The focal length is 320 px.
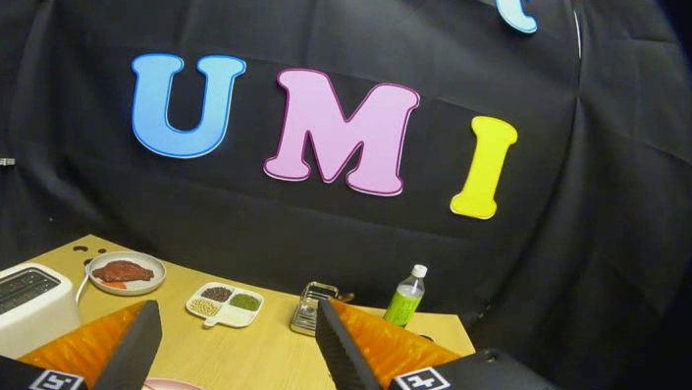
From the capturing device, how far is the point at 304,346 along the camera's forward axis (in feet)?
1.900

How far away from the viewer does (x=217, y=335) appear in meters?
0.538

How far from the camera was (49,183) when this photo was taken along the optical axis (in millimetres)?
700

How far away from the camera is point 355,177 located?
2.534 feet

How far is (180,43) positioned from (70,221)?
2.448 feet

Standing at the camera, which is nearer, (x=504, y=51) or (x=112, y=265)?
(x=112, y=265)

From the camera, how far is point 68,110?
0.673 metres

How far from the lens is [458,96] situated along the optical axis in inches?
29.55

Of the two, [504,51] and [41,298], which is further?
[504,51]

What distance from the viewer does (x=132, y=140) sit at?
0.713 m

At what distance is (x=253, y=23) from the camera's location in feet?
2.202

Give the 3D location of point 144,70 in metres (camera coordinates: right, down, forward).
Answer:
(-0.514, -0.389, 0.672)

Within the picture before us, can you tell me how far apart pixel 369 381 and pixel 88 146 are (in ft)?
3.273

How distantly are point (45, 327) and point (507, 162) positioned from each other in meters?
1.045

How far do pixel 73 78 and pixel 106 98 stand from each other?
179 mm

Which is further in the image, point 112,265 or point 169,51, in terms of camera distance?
point 169,51

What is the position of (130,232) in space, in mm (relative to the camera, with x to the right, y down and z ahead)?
(-614, 136, 774)

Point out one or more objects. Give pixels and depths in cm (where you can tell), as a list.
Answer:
- wooden table (266, 372): 47.7 cm
- metal holder (310, 306)
- green bottle (405, 297): 62.0 cm
- white toaster (11, 308): 21.2 cm
